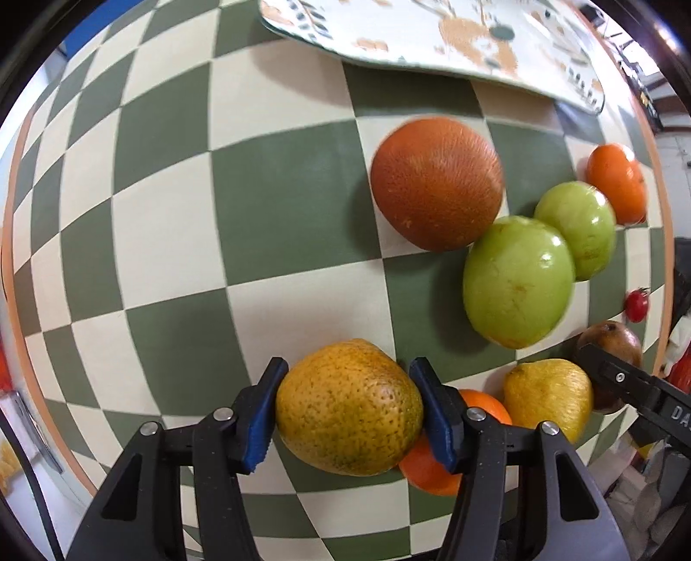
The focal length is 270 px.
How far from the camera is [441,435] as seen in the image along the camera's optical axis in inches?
2.71

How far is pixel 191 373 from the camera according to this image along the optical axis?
144 mm

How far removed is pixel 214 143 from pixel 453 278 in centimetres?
16.5

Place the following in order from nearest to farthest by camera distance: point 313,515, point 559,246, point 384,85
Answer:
point 559,246 < point 384,85 < point 313,515

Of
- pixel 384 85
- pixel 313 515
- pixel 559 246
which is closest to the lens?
pixel 559 246

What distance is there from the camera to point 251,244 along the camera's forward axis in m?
0.139

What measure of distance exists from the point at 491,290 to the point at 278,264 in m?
0.108

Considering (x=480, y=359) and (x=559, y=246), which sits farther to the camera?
(x=480, y=359)

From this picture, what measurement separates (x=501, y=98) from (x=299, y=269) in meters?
0.187

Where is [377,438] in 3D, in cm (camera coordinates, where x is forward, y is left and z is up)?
(7.3, -1.0, -5.0)

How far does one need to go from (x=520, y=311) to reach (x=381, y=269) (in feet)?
0.246

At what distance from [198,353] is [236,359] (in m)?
0.027

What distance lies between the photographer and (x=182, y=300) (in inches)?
5.45

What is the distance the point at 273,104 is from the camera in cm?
13.1

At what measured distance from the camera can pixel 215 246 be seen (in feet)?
0.452

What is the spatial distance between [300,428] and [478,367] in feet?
0.411

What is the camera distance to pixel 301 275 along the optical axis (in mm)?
141

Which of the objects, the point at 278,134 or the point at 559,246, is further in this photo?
the point at 278,134

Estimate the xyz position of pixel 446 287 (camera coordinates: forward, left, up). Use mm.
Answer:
(144, -58, -4)

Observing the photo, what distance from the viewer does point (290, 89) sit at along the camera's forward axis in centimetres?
13.0

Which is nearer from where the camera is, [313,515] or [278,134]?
[278,134]

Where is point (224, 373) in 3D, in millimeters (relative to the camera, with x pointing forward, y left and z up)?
(144, 74, -56)

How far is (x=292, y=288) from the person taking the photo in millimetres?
141
